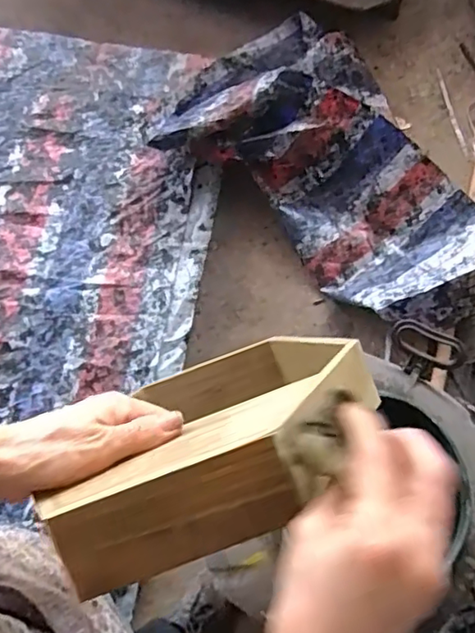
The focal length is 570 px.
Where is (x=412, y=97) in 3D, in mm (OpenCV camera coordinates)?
(453, -570, 1392)

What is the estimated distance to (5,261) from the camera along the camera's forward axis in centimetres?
131.1

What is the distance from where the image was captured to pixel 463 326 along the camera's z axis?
1177 mm

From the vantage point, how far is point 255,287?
4.125ft

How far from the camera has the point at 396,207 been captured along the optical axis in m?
1.251

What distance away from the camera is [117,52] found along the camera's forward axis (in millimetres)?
1456

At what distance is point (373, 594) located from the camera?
0.244m

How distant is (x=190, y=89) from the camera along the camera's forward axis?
1422mm

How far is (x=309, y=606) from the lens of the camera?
0.255 m

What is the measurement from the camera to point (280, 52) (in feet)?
4.672

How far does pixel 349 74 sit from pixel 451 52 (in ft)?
1.013

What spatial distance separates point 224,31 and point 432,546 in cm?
149.1

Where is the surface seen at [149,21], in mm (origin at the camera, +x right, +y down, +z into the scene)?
(-230, -775, 1452)

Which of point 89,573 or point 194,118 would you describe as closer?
point 89,573

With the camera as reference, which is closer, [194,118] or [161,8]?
[194,118]

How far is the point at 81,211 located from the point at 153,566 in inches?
45.04

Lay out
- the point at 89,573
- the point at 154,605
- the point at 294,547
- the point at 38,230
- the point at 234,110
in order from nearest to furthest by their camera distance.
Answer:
the point at 294,547, the point at 89,573, the point at 154,605, the point at 234,110, the point at 38,230

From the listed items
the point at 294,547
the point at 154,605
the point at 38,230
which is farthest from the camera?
the point at 38,230

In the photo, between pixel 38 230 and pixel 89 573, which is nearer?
pixel 89 573

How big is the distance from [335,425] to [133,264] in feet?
3.485

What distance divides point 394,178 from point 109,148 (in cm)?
69.0

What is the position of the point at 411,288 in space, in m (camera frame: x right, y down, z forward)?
(0.355, -0.059, 1.125)

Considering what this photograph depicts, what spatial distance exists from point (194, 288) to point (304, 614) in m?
1.061
